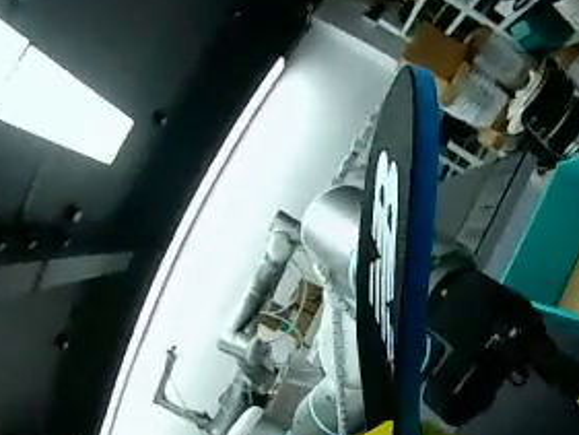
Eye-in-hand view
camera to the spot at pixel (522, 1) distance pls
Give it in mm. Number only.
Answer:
2924
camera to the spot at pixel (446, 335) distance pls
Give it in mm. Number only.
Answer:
308
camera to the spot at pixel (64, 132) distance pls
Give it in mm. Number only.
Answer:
1833
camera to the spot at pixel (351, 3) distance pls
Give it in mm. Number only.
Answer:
4878
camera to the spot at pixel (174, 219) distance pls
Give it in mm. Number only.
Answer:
4929
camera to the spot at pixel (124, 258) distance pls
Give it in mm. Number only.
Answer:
4755
